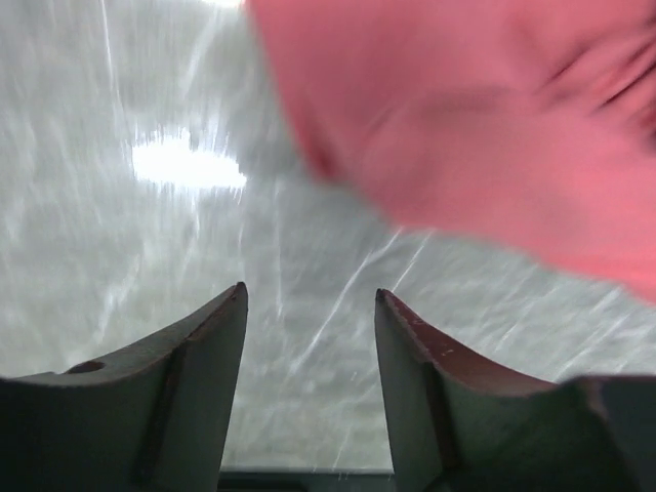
Operator: Between the spot at pixel [460, 88] and the spot at pixel [462, 282], how much farther out is the latter?
Robot: 7.4 cm
Operator: What is the depth value of the spot at pixel [279, 305]?
Robot: 27.0 cm
Operator: Depth of the spot at pixel [309, 118] from the viewer?
Robot: 21.4 cm
Operator: If you stretched a string from the spot at pixel [279, 305] straight to the spot at pixel [460, 88], how long would it be?
Robot: 17.0 cm
Operator: Guess how far the spot at pixel [554, 53] is from the lens.
Robot: 20.1 cm
